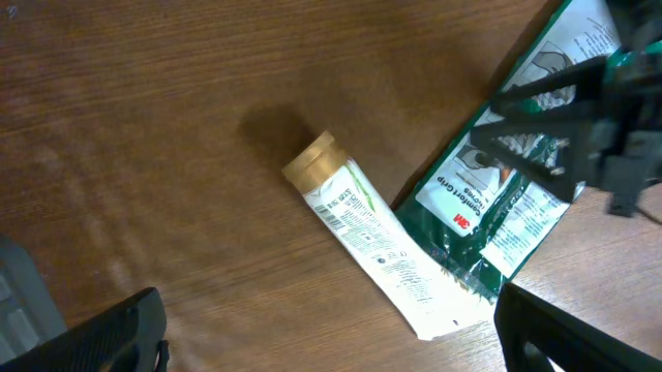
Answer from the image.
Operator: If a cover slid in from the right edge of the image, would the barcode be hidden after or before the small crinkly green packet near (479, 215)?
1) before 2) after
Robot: 2
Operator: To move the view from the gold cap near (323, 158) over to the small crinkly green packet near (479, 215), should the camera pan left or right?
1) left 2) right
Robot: 2
